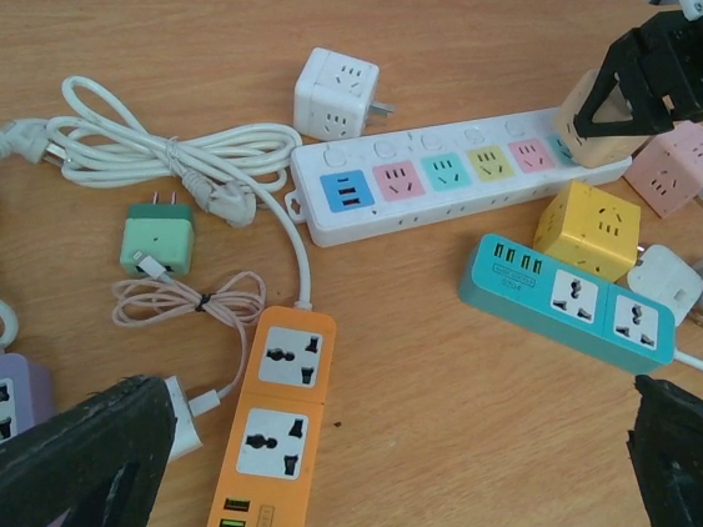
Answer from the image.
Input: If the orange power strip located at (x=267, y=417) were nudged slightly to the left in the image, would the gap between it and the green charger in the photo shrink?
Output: Yes.
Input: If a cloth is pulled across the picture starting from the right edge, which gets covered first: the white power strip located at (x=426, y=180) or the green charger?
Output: The white power strip.
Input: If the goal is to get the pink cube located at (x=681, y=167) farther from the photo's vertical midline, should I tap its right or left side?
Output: Left.
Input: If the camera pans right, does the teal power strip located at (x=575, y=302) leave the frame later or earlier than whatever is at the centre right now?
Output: Later.
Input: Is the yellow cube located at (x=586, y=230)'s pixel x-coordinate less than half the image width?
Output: No.
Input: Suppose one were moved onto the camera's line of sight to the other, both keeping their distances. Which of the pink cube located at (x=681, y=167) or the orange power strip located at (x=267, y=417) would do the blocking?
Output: The orange power strip.
